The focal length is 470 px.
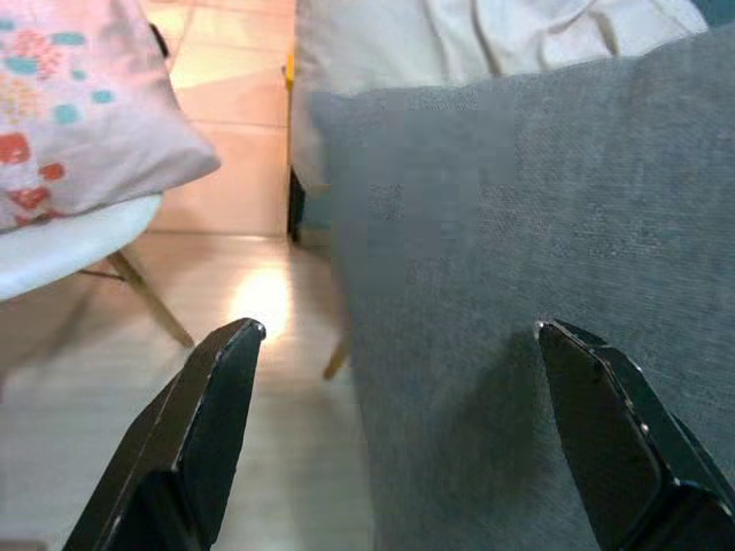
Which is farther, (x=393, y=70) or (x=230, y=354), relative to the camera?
(x=393, y=70)

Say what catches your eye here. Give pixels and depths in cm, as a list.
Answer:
- grey fabric [517, 230]: 13.0 cm

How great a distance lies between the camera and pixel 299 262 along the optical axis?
1.13 metres

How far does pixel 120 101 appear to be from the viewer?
56.7 centimetres

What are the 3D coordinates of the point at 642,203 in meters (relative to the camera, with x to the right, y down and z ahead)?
(0.064, -0.017, 0.111)

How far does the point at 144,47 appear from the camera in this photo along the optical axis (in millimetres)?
666

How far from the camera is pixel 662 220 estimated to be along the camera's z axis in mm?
108

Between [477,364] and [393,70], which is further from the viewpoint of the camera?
[393,70]

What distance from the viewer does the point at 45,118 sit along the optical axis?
1.700 feet

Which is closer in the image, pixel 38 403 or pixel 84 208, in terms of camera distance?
pixel 84 208

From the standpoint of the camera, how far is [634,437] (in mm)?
73

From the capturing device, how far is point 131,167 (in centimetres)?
56.4

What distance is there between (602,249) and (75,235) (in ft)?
2.06

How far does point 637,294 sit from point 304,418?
836mm

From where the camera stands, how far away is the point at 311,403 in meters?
0.90

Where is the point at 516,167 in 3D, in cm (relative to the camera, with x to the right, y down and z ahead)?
(4.2, -3.1, 13.5)

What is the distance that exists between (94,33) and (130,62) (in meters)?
0.06

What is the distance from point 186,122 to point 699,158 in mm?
627
